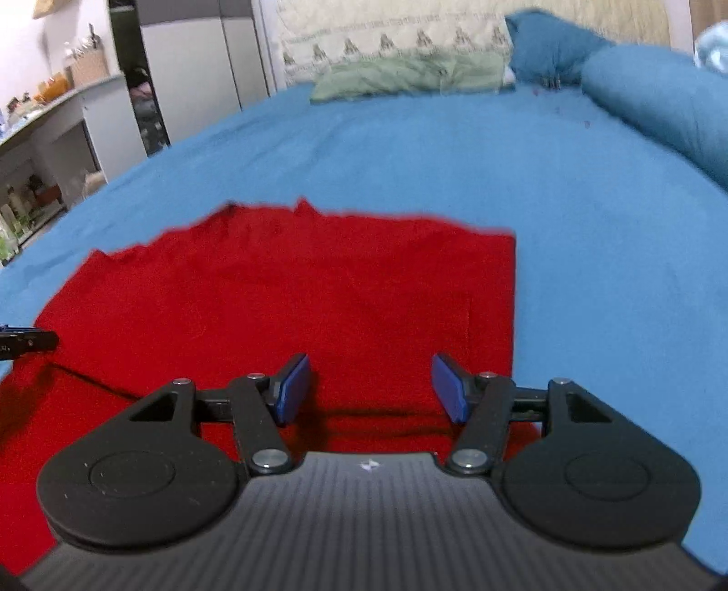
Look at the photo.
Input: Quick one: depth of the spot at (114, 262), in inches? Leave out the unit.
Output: 9.7
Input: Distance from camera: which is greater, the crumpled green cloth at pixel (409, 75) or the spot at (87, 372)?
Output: crumpled green cloth at pixel (409, 75)
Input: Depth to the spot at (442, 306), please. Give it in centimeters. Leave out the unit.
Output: 16.1
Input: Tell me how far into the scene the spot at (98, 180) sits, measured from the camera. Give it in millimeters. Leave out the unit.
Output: 694
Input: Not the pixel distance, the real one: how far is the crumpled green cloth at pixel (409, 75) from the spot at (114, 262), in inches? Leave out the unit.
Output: 33.0
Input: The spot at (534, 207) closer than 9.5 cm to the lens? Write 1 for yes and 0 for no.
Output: 0
